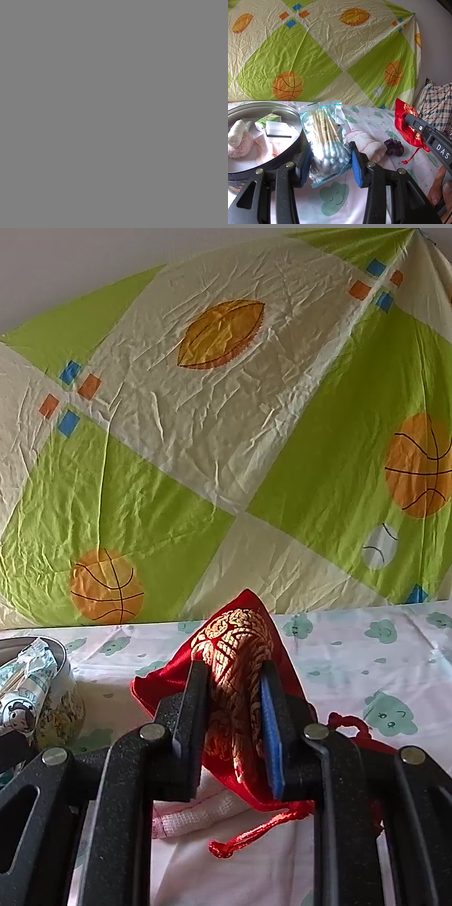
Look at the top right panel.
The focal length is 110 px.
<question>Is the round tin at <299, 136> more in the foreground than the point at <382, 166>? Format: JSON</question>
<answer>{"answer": true}</answer>
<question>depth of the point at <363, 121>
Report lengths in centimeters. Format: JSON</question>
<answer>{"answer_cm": 39.4}</answer>
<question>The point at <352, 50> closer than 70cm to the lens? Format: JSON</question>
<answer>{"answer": true}</answer>
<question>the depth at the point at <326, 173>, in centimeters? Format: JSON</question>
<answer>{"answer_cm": 9.0}</answer>
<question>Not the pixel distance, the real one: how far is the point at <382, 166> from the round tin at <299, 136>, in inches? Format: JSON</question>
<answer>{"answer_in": 7.3}</answer>
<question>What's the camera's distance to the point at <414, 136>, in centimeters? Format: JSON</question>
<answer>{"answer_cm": 14.4}</answer>
